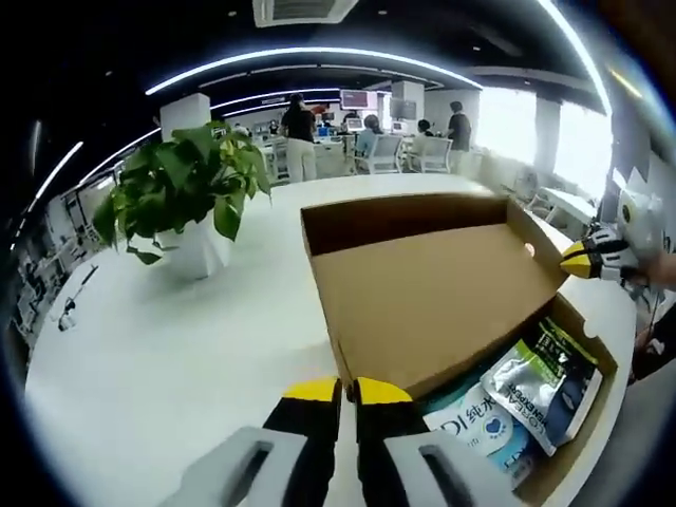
The actual distance between the point at column 500, row 154 and the point at column 318, row 95 is close to 4.77m.
The point at column 224, row 240 and the point at column 492, row 135 sit about 5.26m from each other.
Relative to the point at column 462, row 314, the point at column 500, row 154 is further back by 3.14m.
The depth of the point at column 486, row 319 is 0.17m.
The camera sees the point at column 520, row 149 at a depth of 2.85m.
In camera coordinates, the point at column 318, row 95 has a depth of 4.52m.
From the viewpoint of this photo, the point at column 492, row 135 is 3.27m away.
